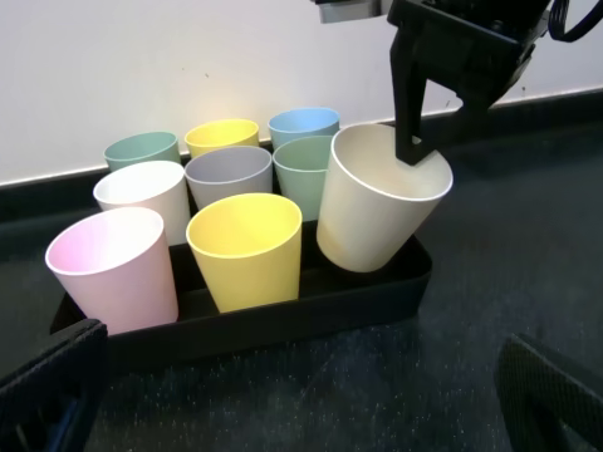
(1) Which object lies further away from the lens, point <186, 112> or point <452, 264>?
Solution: point <186, 112>
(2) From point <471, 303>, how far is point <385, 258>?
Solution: about 8.4 cm
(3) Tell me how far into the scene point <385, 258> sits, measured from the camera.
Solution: about 28.8 cm
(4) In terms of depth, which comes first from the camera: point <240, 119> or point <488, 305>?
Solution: point <488, 305>
